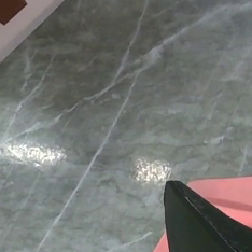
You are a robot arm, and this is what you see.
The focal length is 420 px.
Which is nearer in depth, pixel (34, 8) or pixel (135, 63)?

pixel (34, 8)

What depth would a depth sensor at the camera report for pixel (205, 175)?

37.6 cm

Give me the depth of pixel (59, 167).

42.0 cm

